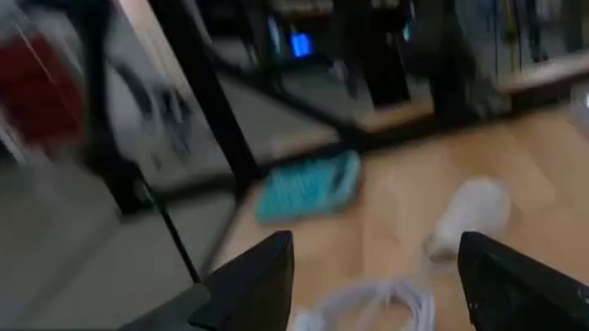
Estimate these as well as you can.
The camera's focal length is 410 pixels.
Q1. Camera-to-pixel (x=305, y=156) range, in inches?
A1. 27.6

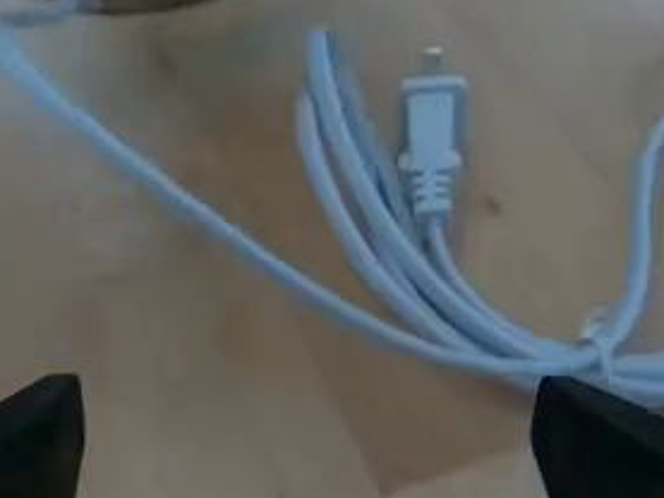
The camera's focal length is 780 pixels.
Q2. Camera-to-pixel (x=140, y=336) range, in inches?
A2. 7.8

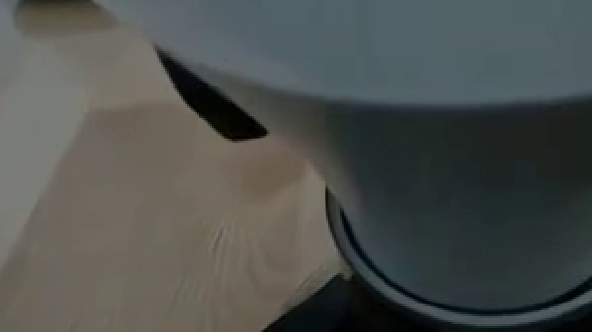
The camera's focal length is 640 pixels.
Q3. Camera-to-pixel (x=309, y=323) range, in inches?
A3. 3.4

